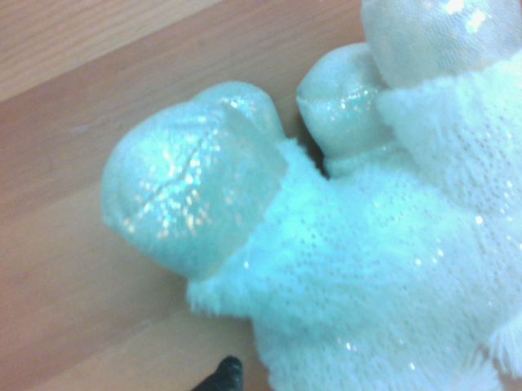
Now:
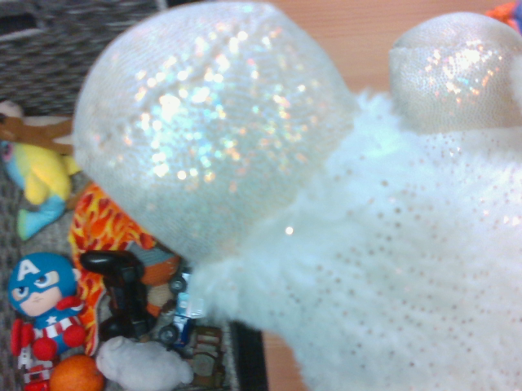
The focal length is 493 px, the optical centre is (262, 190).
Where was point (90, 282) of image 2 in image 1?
out of view
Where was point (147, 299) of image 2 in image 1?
out of view
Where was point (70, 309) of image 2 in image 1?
out of view
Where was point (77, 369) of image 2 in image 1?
out of view
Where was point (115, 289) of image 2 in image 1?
out of view
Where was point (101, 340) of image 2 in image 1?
out of view
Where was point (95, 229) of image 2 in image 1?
out of view
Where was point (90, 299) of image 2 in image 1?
out of view
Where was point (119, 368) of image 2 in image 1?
out of view
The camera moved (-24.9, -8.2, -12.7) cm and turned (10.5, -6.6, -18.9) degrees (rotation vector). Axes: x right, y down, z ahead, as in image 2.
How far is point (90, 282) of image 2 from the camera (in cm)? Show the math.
Same point in image 1: out of view, so can't triangulate
Estimated depth ~ 77.9 cm
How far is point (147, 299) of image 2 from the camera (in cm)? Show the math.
Same point in image 1: out of view, so can't triangulate
Estimated depth ~ 77.8 cm
